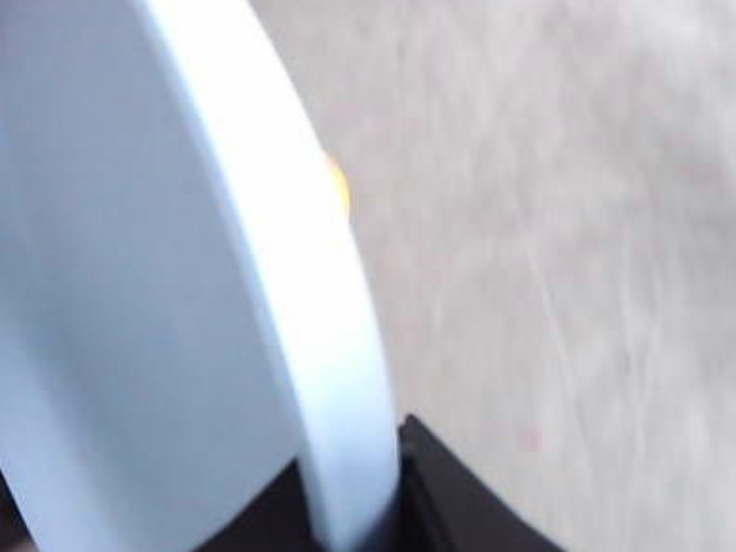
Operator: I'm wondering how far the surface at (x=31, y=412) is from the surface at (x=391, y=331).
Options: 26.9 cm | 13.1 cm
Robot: 26.9 cm
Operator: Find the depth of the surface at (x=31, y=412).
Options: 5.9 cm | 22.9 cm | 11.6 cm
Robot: 22.9 cm
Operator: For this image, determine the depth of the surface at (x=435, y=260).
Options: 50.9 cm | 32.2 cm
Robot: 50.9 cm
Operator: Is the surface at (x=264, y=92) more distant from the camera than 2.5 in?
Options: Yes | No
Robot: Yes
